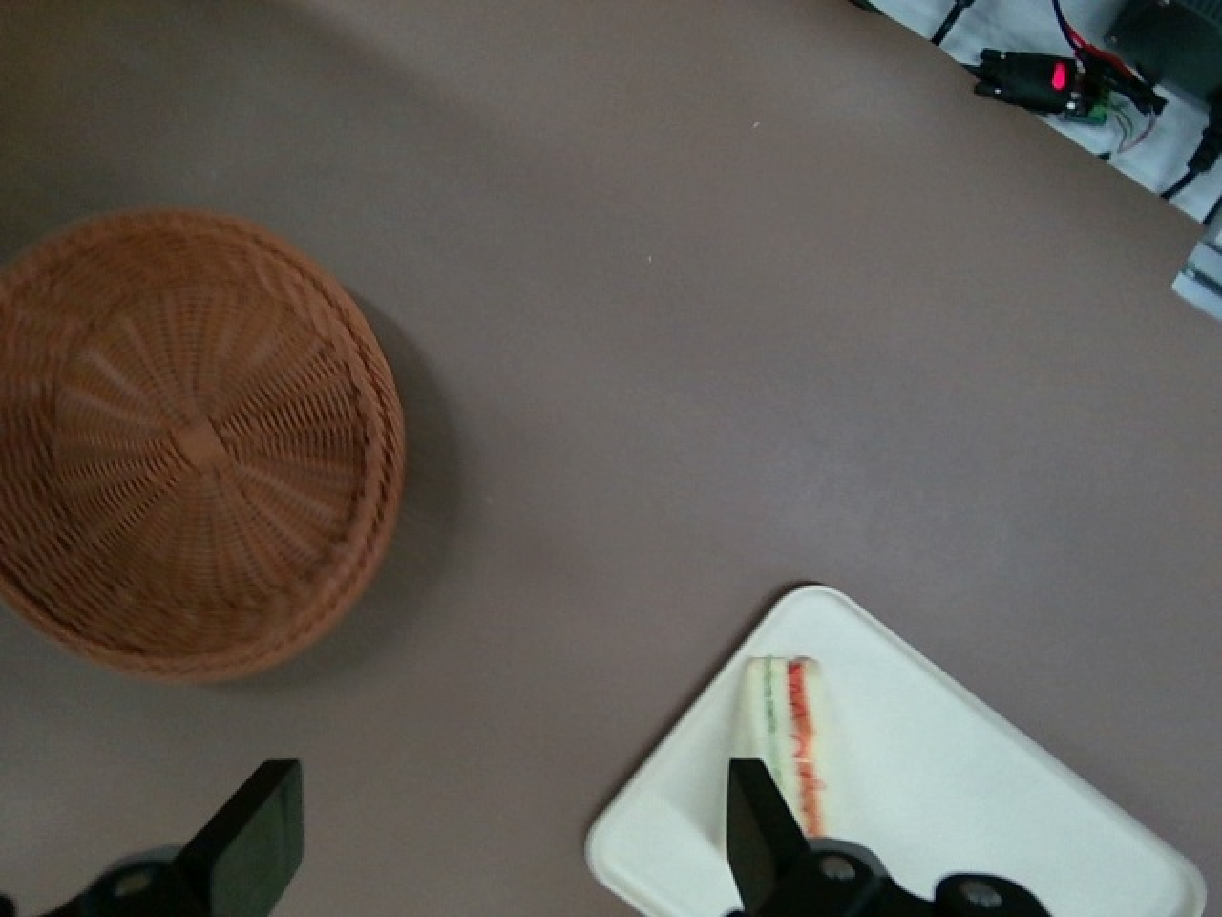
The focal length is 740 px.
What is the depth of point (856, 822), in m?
0.514
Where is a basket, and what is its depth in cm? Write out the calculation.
Position in the image: (201, 415)
Endpoints: (202, 213), (202, 681)
Size in the image = 681 - 213 = 468 px
Real size ≈ 28.7 cm
Distance = focal length × real size / size in the image = 740 × 28.7 / 468 = 45.4 cm
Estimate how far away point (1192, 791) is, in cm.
51.0
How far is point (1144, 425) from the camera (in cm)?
49.4
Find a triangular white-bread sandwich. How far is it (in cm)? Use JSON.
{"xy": [783, 707], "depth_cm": 48.7}
